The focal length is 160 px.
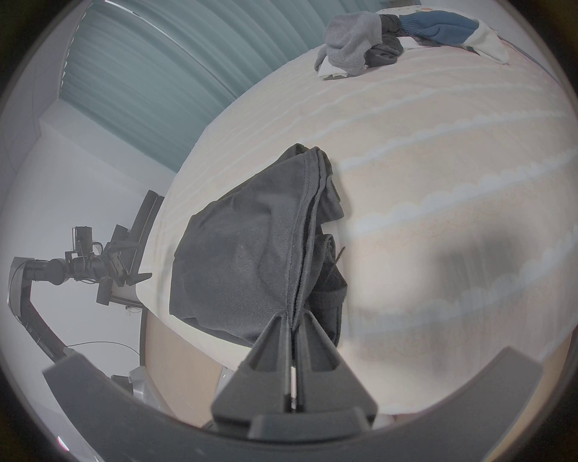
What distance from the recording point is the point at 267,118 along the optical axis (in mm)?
337

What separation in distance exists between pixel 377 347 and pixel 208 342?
0.21 meters

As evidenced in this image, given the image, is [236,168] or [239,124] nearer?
[236,168]

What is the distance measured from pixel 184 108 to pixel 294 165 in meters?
1.96

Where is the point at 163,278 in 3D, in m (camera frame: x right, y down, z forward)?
(-0.350, 0.131, 0.352)

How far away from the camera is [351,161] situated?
0.15 metres

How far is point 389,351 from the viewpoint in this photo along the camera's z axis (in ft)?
0.25

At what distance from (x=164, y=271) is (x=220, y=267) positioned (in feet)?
1.15

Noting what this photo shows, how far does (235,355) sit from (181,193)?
0.62m

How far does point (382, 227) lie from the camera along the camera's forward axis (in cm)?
11.3

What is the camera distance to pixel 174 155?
1.76 m

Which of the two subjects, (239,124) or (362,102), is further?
(239,124)

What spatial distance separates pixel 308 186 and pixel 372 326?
118mm

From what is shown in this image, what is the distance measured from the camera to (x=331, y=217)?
0.424ft

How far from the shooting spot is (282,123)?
279 mm

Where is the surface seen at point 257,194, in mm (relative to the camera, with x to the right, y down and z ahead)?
(-36, -42, 174)

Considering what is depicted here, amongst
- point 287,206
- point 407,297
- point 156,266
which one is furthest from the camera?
point 156,266

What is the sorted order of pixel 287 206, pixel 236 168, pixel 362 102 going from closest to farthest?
1. pixel 287 206
2. pixel 362 102
3. pixel 236 168

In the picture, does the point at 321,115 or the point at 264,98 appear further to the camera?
the point at 264,98

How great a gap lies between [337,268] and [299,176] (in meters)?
0.09

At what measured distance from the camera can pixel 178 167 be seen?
1974mm

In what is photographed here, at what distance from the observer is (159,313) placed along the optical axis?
0.31m

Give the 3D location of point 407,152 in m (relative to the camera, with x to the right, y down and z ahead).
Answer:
(0.116, -0.078, 0.120)
